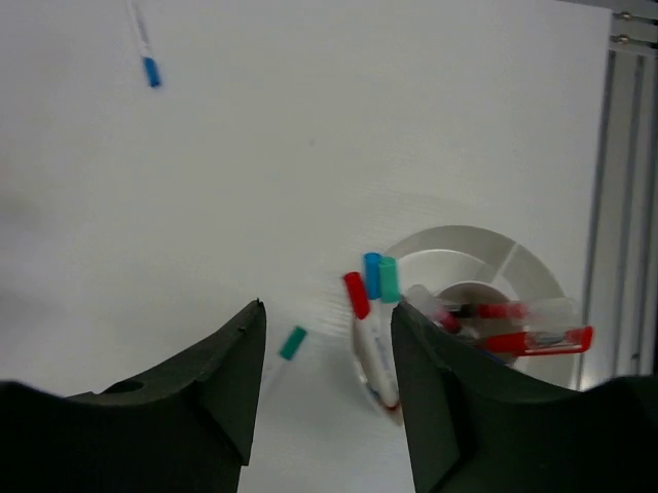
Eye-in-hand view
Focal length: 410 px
Looking from the camera, should the label 'the pen at [145, 50] is on the left of the teal cap at [387, 264]' be rejected?
A) yes
B) no
=> B)
If crop_x is updated from the teal cap at [387, 264]'s center x to the pen at [145, 50]'s center x, does the crop move toward the left or right?
A) right
B) left
=> B)
